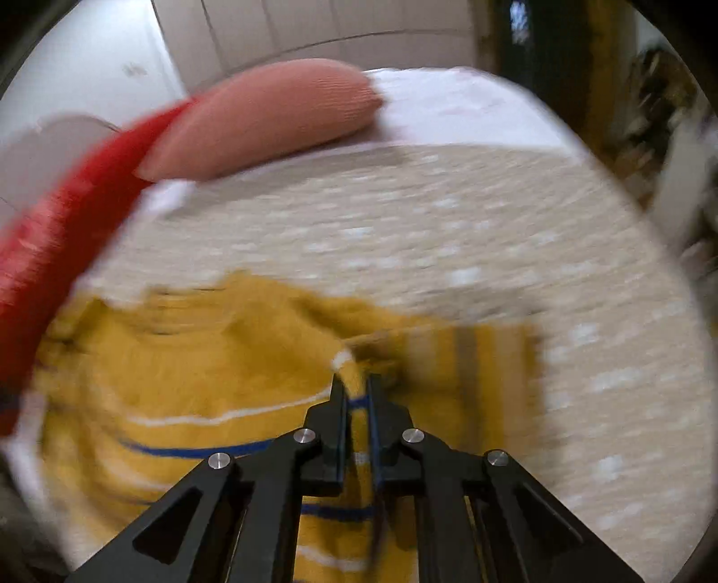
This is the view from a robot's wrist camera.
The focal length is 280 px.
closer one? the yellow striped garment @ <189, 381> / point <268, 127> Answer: the yellow striped garment @ <189, 381>
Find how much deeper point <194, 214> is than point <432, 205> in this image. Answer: ~4.0 inches
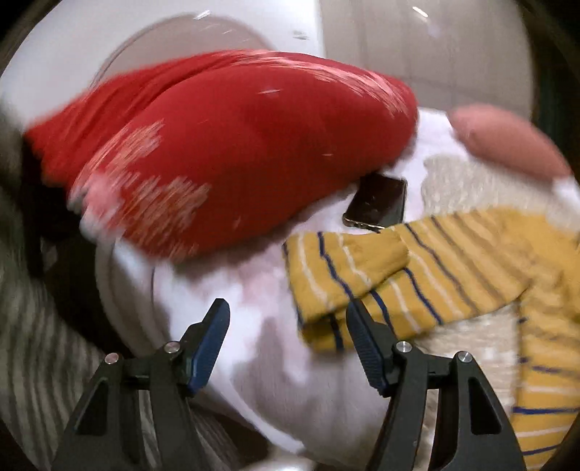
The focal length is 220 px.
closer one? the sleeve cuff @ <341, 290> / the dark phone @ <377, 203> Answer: the sleeve cuff
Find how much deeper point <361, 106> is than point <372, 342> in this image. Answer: ~6.8 inches
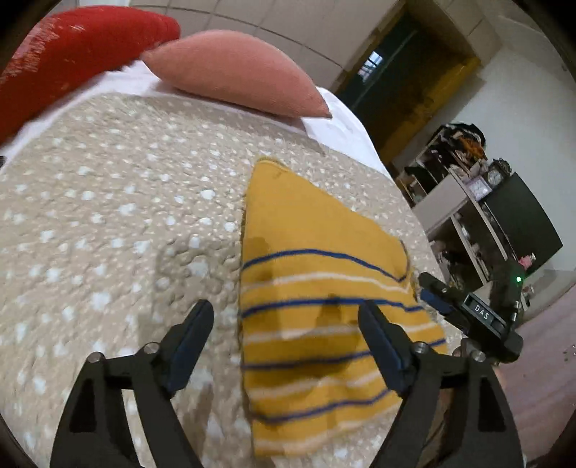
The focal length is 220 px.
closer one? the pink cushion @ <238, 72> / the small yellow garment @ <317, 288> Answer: the small yellow garment
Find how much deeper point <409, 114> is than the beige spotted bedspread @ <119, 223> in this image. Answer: ~71.6 inches
